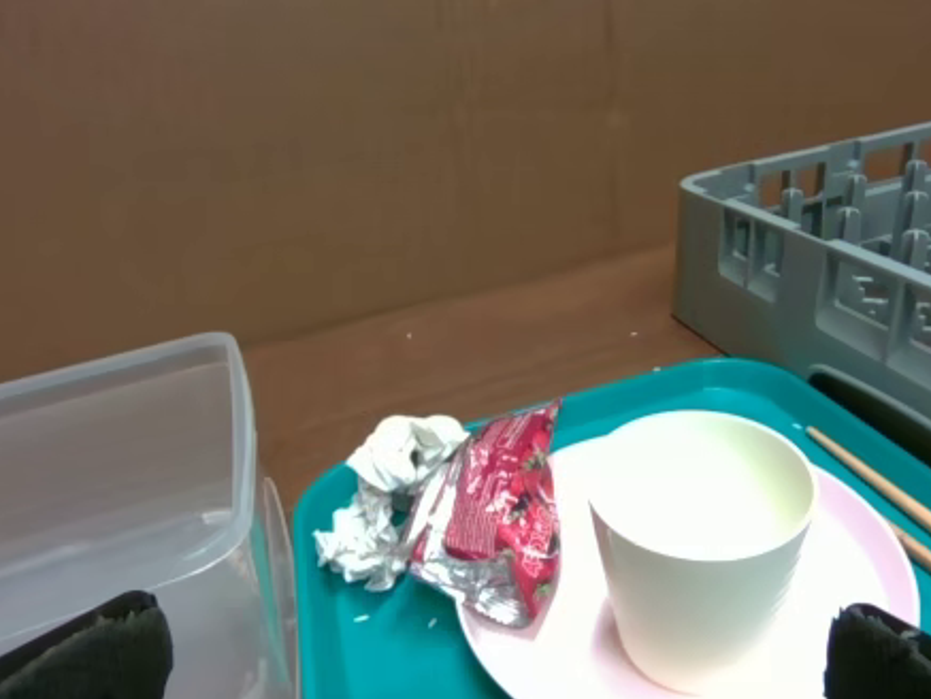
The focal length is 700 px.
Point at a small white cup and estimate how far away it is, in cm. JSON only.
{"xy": [676, 555], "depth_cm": 20.4}
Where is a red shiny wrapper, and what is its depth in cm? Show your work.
Location: (486, 521)
Endpoints: (412, 513), (554, 513)
Size in the image = 554 - 412 = 142 px
True size ≈ 6.4 cm
Depth = focal length × true size / size in the image = 700 × 6.4 / 142 = 31.5 cm
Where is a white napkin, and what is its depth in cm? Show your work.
Location: (410, 446)
Endpoints: (345, 580), (421, 418)
Size in the image = √((421 - 345)² + (580 - 418)²) = 179 px
True size ≈ 8.5 cm
Depth = focal length × true size / size in the image = 700 × 8.5 / 179 = 33.2 cm
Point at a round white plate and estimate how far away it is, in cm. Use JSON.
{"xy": [557, 663], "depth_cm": 27.4}
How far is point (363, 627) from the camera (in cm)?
31.1
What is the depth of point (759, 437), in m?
0.246
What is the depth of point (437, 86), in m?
0.556
